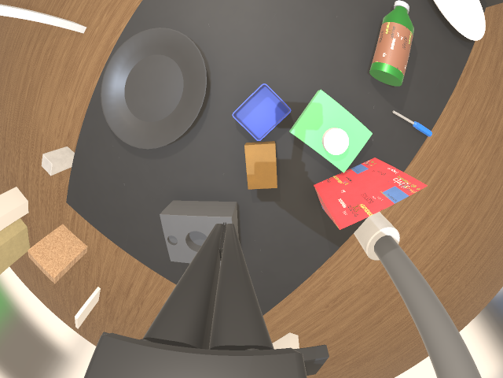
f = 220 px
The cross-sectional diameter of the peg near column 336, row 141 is 0.045 m.
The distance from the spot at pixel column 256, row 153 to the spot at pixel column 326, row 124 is 0.127 m.
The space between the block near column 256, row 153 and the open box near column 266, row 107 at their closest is 0.005 m.
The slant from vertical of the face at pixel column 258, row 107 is 90 deg.
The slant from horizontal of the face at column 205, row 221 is 0 deg.
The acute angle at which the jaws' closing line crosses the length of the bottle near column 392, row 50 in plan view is 72 deg.
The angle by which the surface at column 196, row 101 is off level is 26 deg.
